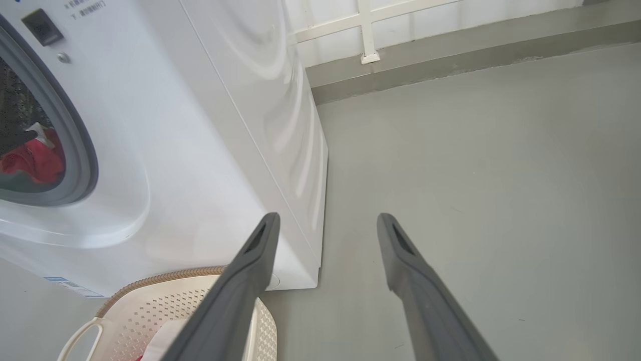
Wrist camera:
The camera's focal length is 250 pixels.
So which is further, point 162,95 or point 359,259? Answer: point 359,259
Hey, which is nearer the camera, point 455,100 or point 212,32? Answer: point 212,32
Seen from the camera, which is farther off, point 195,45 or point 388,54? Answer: point 388,54
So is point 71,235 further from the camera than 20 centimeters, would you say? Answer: Yes
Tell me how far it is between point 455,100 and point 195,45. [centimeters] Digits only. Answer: 64.4
